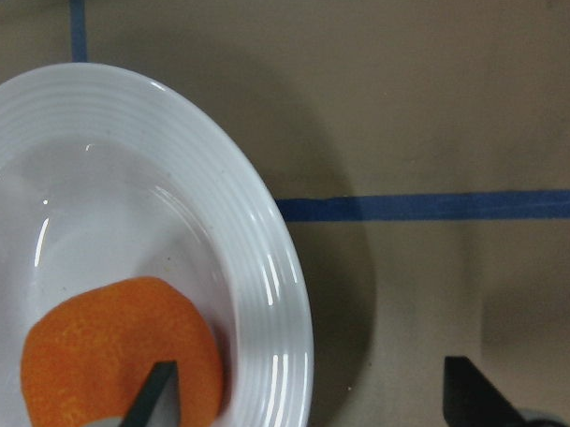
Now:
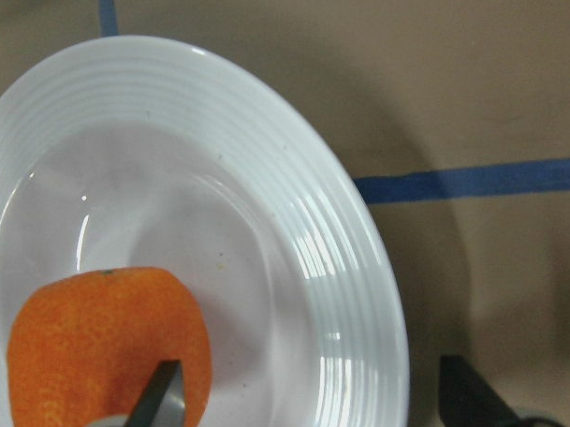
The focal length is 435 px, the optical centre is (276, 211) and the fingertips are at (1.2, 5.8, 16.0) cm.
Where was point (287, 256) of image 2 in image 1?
[223, 263]
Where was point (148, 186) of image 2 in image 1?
[104, 194]
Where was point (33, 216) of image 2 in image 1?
out of view
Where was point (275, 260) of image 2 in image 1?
[213, 266]
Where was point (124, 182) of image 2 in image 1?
[84, 189]
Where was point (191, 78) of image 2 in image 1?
[150, 107]
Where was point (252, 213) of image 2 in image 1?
[194, 223]
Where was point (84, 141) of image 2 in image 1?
[49, 151]
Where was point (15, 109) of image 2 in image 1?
out of view
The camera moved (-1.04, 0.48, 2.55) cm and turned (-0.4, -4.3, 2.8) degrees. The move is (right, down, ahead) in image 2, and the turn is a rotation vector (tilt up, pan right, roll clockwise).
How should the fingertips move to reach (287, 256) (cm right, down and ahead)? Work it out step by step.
Match in image 1: (223, 263)
Lens distortion: small
Without the rotation = (223, 263) rotated by (0.4, 4.3, -2.8) degrees = (258, 261)
Parallax in x = 258 - 287 = -29 px
Pixels from centre = 258 - 276 = -18 px
Depth = (focal length * move right - pixels from centre * move ahead) / parallax = (435 * (-1.04) - (-18) * 2.55) / (-29) = (-452.4 - (-45.9)) / (-29) = -406.5 / (-29) = 14.0 cm
Right of the camera = (x - centre x) * depth / focal length = (287 - 276) * 14.0 / 435 = 0.4 cm
Down from the camera = (y - centre y) * depth / focal length = (256 - 211) * 14.0 / 435 = 1.4 cm
From the fingertips = (right, down, depth) - fingertips = (0.4, 1.4, 14.0) - (1.2, 5.8, 16.0) = (-0.8, -4.4, -2.0) cm
Between the fingers? no
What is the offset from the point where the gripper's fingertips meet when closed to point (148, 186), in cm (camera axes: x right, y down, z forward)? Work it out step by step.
Match in image 1: (104, 194)
Lens distortion: small
Without the rotation = (104, 194) rotated by (0.4, 4.3, -2.8) degrees = (140, 199)
Parallax in y = 199 - 186 = 13 px
Pixels from centre = 199 - 211 = -12 px
Depth = (focal length * move down - pixels from centre * move ahead) / parallax = (435 * 0.48 - (-12) * 2.55) / 13 = (208.8 - (-30.6)) / 13 = 239.4 / 13 = 18.4 cm
Right of the camera = (x - centre x) * depth / focal length = (148 - 276) * 18.4 / 435 = -5.4 cm
Down from the camera = (y - centre y) * depth / focal length = (186 - 211) * 18.4 / 435 = -1.1 cm
From the fingertips = (right, down, depth) - fingertips = (-5.4, -1.1, 18.4) - (1.2, 5.8, 16.0) = (-6.6, -6.9, 2.4) cm
Between the fingers? no
